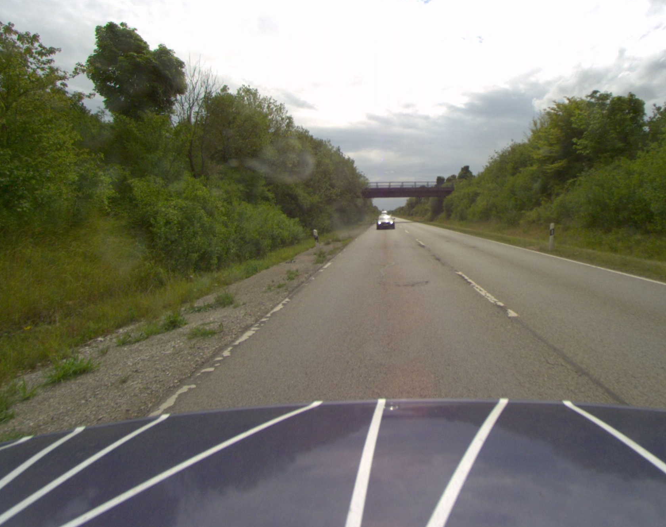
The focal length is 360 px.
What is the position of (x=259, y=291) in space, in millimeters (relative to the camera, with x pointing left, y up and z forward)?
(1652, -626, 9066)

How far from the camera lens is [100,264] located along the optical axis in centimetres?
892

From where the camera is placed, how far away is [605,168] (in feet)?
59.3

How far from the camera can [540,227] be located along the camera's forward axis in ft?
69.9

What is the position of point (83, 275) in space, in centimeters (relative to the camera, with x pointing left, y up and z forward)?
(493, -16, 817)

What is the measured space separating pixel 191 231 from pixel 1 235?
364cm

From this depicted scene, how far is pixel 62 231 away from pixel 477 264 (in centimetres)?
1113

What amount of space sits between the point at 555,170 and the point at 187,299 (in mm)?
25331

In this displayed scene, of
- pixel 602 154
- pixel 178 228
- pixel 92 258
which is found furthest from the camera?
pixel 602 154

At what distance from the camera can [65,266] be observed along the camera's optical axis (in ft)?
27.2

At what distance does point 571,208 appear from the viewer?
18.3 metres

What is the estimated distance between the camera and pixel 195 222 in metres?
11.9

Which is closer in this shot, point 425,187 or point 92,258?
point 92,258

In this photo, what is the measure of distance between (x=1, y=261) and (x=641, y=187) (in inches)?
756

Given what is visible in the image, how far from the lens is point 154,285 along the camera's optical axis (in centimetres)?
903

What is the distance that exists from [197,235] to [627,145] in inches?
967

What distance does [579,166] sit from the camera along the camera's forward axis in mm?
22439

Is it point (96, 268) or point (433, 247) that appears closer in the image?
point (96, 268)

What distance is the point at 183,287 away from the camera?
31.2 ft

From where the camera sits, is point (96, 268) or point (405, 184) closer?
point (96, 268)

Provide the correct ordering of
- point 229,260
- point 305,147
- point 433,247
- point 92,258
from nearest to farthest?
point 92,258
point 229,260
point 433,247
point 305,147

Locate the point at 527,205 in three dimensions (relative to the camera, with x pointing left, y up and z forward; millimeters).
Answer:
(-15612, 4577, 26572)

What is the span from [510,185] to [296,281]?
27.7 m
